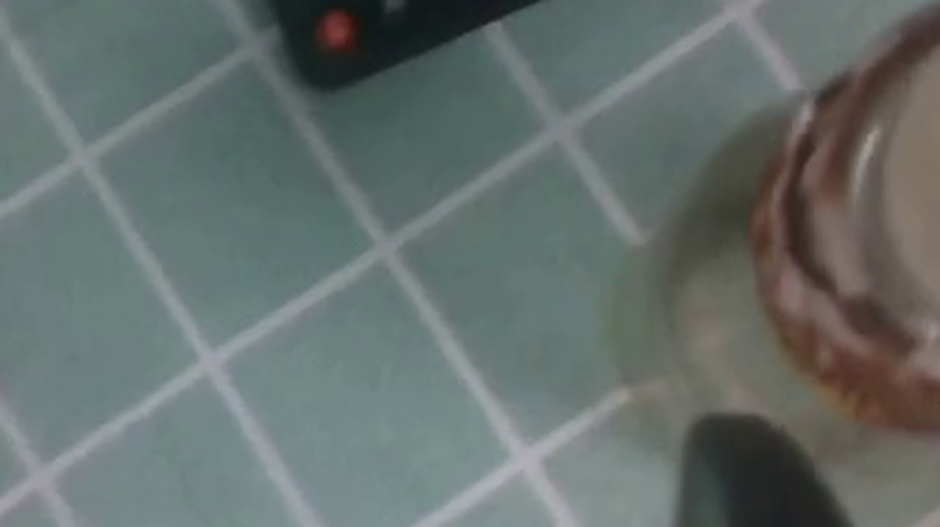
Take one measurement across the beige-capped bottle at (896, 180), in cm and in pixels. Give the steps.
True span ~ 4.3 cm
Endpoints: (888, 41), (912, 430)
Apparent span = sqrt((912 - 888)**2 + (430 - 41)**2) = 390 px
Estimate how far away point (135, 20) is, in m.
0.350
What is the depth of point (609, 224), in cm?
33.2
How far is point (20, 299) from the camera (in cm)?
34.2
